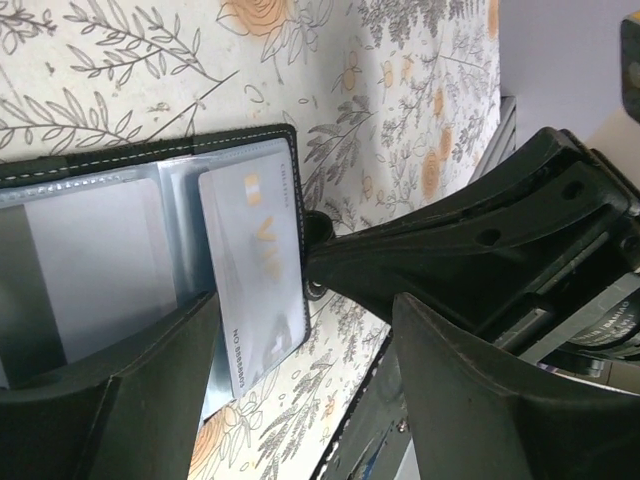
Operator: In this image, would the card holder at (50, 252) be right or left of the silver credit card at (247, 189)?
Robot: left
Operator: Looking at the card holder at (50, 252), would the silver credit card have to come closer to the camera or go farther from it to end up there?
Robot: closer
